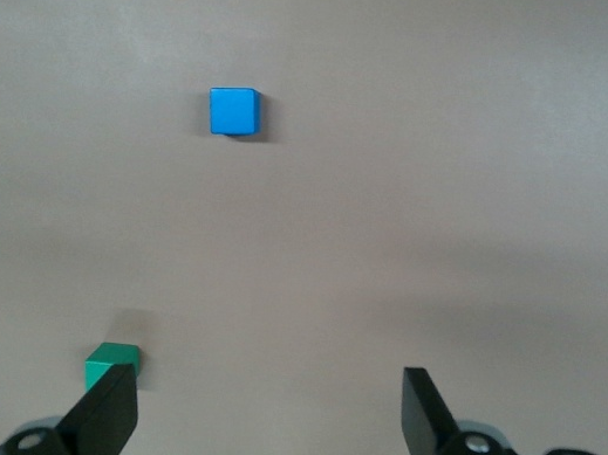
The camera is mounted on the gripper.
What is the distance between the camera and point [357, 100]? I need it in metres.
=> Roughly 0.527 m.
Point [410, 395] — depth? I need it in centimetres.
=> Maybe 14.0 cm.
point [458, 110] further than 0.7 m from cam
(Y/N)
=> N
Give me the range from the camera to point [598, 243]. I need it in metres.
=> 0.552 m.
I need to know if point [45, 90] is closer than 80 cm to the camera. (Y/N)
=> Y
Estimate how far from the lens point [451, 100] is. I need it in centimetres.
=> Point [451, 100] sits about 52.2 cm away.
